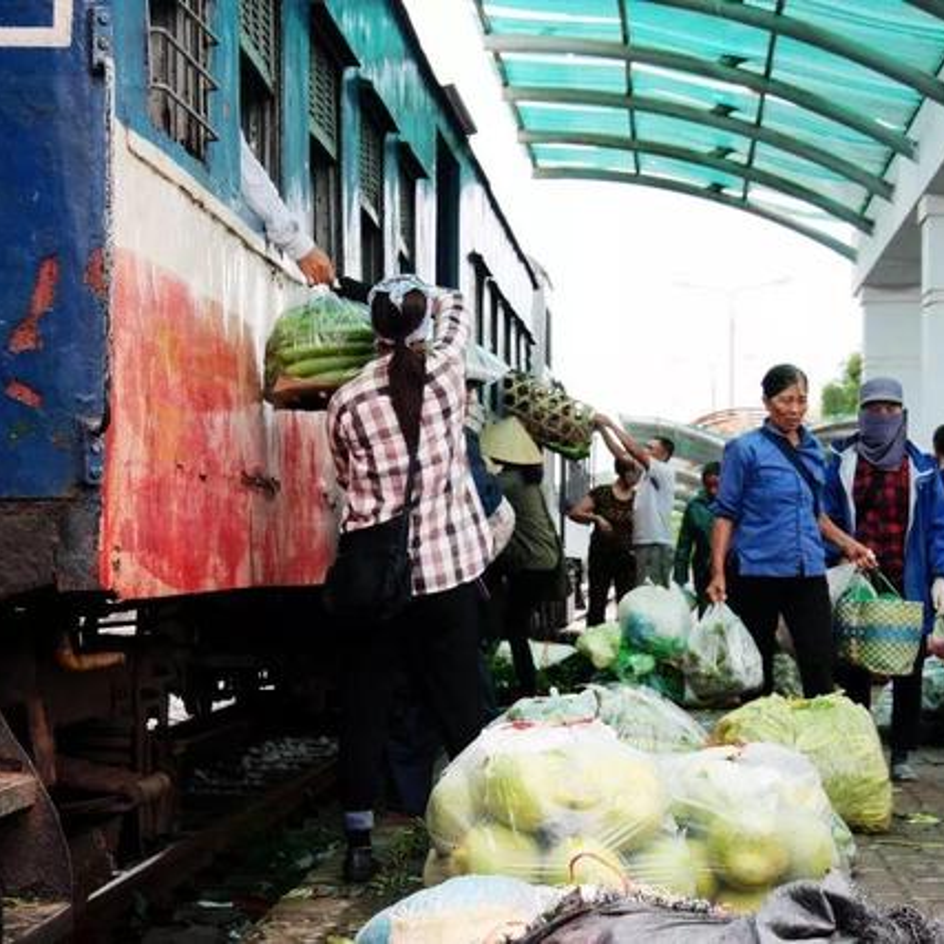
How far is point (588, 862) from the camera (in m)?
4.41
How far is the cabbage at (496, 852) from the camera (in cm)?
457.4
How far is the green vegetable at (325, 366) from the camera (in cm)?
606.6
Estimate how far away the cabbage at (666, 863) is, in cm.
460.9
